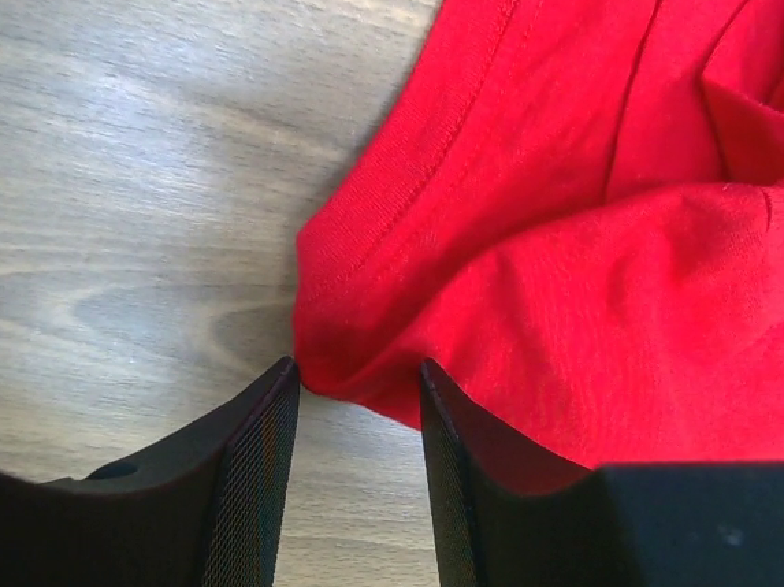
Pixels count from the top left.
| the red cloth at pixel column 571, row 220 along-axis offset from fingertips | 1.0 in |
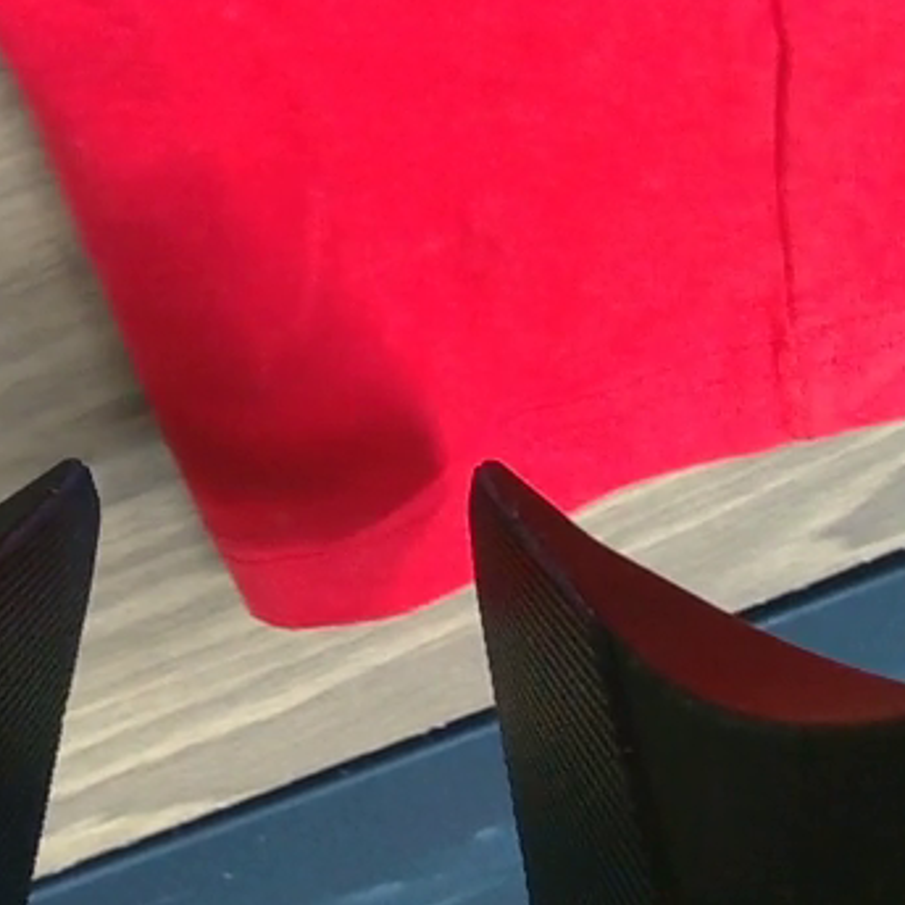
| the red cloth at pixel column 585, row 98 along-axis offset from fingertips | 1.2 in |
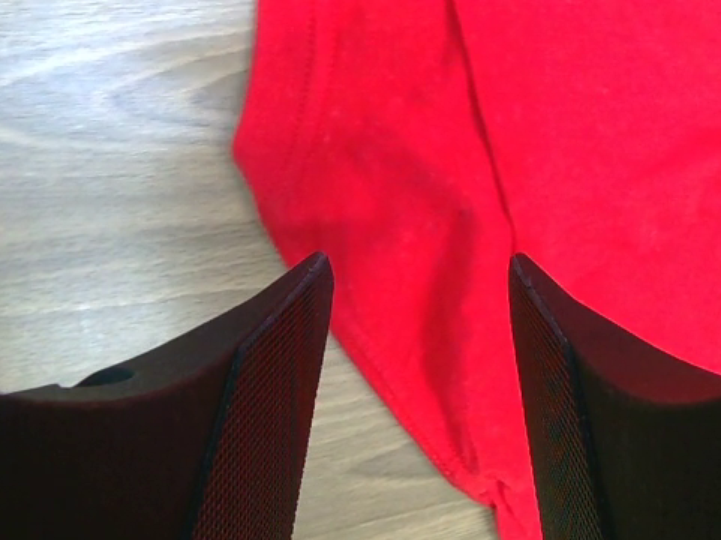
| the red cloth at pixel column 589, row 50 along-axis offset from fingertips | 3.9 in |
